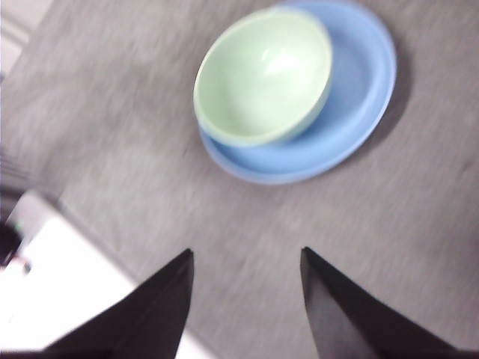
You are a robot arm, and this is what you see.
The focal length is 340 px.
Prompt: What's the camera's distance to the empty bowl @ (263, 75), in cm? No need to be exact. Return JSON.
Response: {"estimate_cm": 37}

Prompt: In this wrist-cam shot, should you move up or down to point straight at the empty bowl @ (263, 75)? Return JSON.
Response: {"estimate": "up"}

Prompt: What do the fingertips have to move, sideways, up/down and forward/back, to reach the plate @ (358, 97), in cm? No need to be exact. Return JSON. Use signs: + is right and down and forward.
Response: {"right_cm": 11, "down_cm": -3, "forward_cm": 22}

Prompt: sideways offset the empty bowl @ (263, 75) vs gripper
(Unit: cm) No need to be exact. Return JSON. Count right as positive.
Response: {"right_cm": 2}

